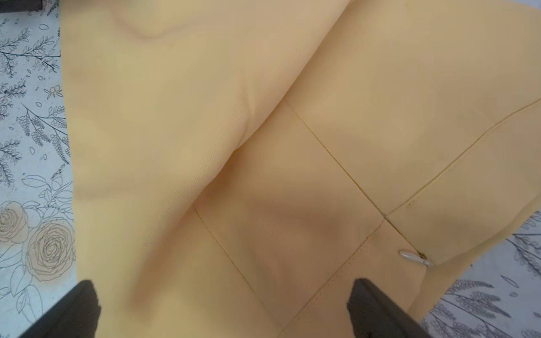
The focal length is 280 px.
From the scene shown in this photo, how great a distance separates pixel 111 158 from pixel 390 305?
0.581 ft

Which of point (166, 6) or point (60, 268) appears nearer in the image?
point (60, 268)

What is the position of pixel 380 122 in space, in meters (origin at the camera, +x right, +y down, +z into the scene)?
(0.073, -0.031, 0.207)

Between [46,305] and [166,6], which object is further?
[166,6]

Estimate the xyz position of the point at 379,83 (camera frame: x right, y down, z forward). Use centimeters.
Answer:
(7.5, -5.8, 21.3)

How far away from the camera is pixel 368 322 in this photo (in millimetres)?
96

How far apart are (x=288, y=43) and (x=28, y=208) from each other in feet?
0.699

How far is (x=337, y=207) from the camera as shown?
0.636ft

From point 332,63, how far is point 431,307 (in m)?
0.155

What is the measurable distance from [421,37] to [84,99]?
262 mm

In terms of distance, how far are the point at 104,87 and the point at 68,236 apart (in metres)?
0.106

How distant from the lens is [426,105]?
211 millimetres

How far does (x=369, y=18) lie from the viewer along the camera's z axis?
0.735ft

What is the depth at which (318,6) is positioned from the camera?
0.585ft

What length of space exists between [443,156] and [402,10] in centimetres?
11.0

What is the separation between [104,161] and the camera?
0.184 meters

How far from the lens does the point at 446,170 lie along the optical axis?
20.3 cm

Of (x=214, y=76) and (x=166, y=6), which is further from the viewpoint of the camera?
(x=166, y=6)

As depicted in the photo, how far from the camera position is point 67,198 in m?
0.186

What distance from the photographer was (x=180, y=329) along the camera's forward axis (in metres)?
0.173

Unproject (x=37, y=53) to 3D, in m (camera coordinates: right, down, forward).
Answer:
(-0.206, -0.094, 0.210)
